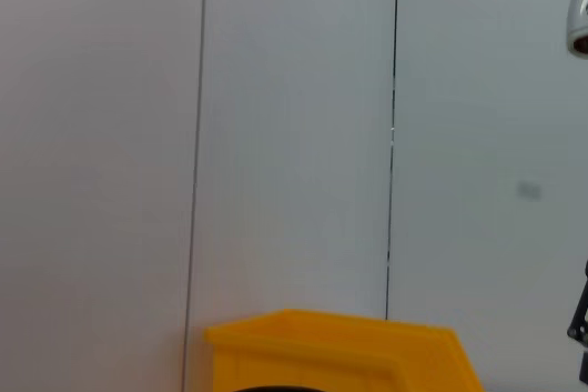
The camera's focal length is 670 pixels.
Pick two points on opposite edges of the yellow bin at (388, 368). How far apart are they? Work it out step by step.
Real size ~ 24.0 cm
Opposite edges: (214, 350), (478, 380)
Size in the image = sqrt((478 - 214)**2 + (380 - 350)**2) = 266 px
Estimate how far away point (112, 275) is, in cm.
55.5
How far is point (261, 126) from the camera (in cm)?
72.7
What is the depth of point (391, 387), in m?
0.516
